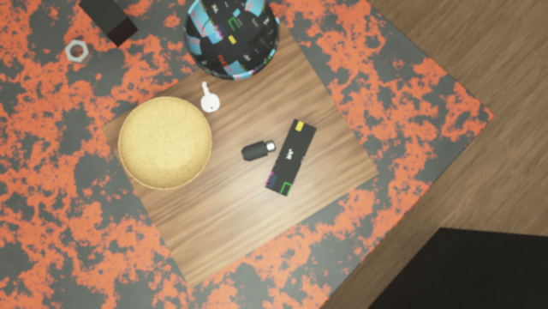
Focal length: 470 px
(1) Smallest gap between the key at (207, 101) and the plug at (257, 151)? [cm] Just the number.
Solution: 7
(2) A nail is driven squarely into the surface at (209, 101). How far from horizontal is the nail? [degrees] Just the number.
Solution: 90
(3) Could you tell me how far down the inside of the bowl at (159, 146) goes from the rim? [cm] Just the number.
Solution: 3
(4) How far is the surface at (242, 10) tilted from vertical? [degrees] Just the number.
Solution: 44
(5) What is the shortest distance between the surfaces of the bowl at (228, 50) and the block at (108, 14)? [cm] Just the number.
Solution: 9
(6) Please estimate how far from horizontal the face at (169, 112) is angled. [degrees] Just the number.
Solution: 36
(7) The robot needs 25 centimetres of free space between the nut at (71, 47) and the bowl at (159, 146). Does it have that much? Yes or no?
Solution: no
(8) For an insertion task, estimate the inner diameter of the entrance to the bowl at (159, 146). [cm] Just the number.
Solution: 13
